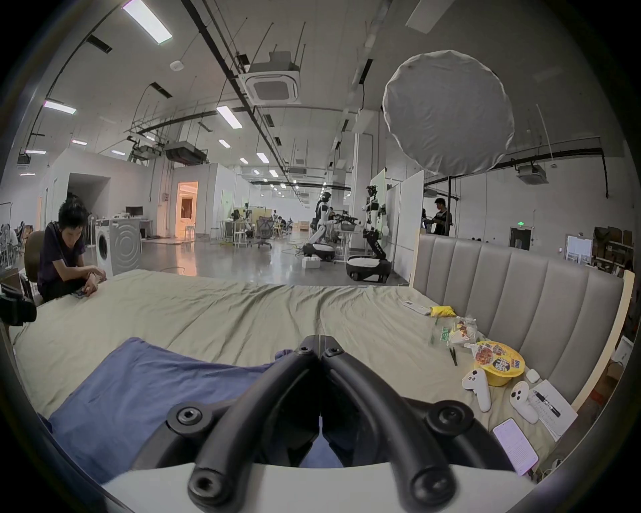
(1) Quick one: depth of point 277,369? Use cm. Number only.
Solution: 7.2
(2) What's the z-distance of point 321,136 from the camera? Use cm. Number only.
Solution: 625.7
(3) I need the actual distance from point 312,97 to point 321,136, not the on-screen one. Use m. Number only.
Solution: 1.819
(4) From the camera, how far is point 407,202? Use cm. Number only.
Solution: 295.1
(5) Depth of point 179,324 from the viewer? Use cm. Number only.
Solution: 50.5
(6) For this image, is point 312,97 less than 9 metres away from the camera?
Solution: yes
